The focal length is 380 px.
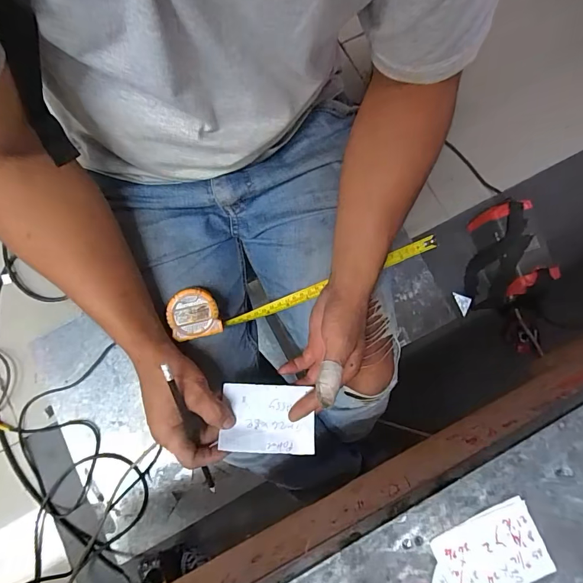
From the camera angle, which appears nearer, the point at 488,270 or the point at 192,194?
the point at 192,194

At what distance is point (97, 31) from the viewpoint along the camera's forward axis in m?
0.258

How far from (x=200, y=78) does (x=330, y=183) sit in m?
0.192

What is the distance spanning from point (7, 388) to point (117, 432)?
0.297 meters

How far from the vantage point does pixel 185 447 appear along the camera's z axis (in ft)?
1.288

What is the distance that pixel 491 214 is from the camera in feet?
3.126

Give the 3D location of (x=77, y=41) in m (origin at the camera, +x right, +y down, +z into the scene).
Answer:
(-0.151, -0.176, 0.271)

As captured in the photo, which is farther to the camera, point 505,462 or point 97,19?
point 505,462

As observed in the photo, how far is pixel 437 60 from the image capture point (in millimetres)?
347

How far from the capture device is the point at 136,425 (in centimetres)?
92.6

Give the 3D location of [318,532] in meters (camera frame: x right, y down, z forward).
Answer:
(0.023, 0.199, 0.318)

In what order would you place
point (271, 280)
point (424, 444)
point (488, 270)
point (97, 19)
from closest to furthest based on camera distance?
point (97, 19), point (424, 444), point (271, 280), point (488, 270)

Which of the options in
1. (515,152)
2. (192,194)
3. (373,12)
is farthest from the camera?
(515,152)

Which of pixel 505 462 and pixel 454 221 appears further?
pixel 454 221

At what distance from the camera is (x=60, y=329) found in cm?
98.0

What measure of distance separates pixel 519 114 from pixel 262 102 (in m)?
2.083

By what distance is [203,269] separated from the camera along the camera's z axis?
47.2 centimetres

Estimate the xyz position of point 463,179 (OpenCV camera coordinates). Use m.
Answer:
(0.455, -0.296, 1.016)

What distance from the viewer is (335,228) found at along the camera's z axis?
0.448 m

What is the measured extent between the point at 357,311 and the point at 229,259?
0.185m

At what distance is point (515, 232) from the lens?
0.895 meters

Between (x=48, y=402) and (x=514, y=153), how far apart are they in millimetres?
2224

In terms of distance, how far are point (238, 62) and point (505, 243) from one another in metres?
0.808
